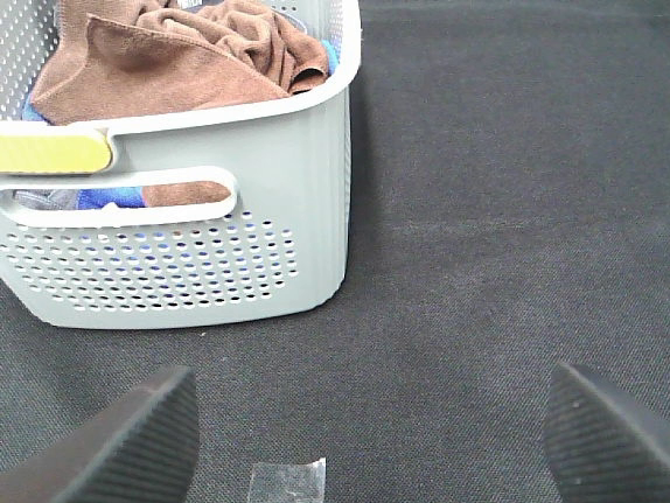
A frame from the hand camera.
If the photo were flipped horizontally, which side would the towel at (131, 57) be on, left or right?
right
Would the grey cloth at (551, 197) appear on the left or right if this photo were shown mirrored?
left
